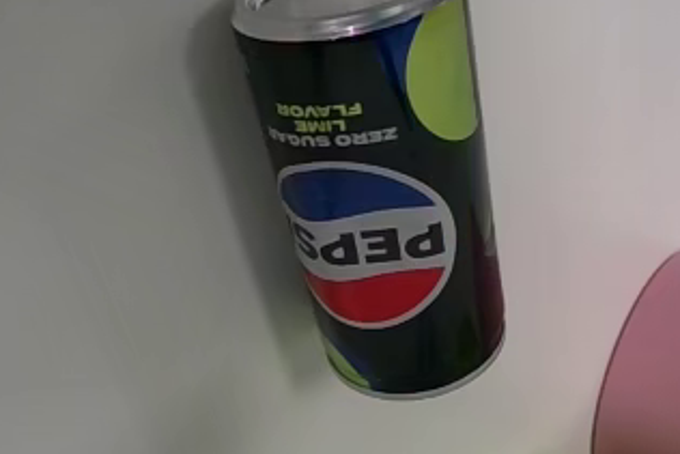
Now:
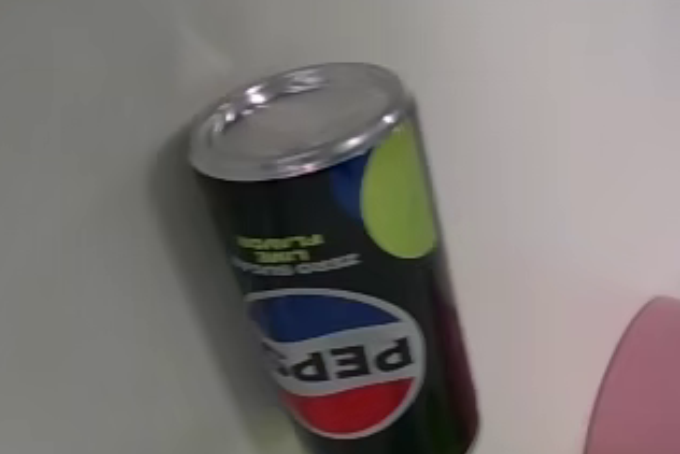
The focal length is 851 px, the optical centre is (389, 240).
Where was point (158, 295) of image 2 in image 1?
[190, 167]
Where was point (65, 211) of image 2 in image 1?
[104, 65]
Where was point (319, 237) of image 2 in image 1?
[360, 107]
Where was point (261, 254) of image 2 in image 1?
[299, 123]
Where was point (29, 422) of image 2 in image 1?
[55, 278]
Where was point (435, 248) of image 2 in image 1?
[475, 134]
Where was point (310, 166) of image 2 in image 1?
[356, 28]
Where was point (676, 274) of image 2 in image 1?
out of view
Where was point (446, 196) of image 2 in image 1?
[483, 112]
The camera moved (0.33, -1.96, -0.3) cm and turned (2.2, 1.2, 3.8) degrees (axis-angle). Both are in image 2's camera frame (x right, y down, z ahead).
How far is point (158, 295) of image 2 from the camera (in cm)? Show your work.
Same point in image 1: (190, 167)
Lens distortion: small
Corrected for the turn = (190, 167) rotated by (-2.2, -1.2, -3.8) degrees = (168, 213)
Parallax in y = 213 − 295 = -82 px
Pixels from centre = 213 − 240 = -27 px
Depth = (focal length × move down − pixels from centre × move ahead) / parallax = (851 × (-1.96) − (-27) × (-0.3)) / (-82) = (-1667.96 − 8.1) / (-82) = -1676.06 / (-82) = 20.4 cm
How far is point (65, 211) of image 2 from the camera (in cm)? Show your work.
Same point in image 1: (104, 65)
Lens distortion: small
Corrected for the turn = (104, 65) rotated by (-2.2, -1.2, -3.8) degrees = (76, 117)
Parallax in y = 117 − 211 = -94 px
Pixels from centre = 117 − 240 = -123 px
Depth = (focal length × move down − pixels from centre × move ahead) / parallax = (851 × (-1.96) − (-123) × (-0.3)) / (-94) = (-1667.96 − 36.9) / (-94) = -1704.86 / (-94) = 18.1 cm
